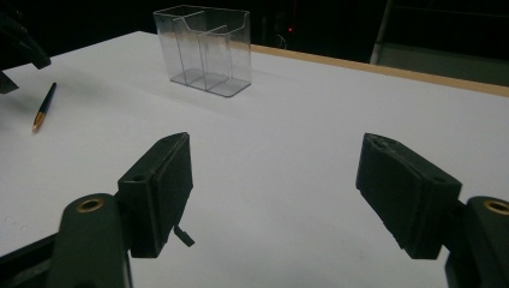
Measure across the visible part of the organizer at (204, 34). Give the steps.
True size ≈ 13.0 cm
Opposite edges: (162, 51), (250, 51)
Size in pixels = 250 − 162 = 88 px
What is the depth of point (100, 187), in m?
0.23
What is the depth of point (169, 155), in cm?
8.4
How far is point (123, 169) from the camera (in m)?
0.25
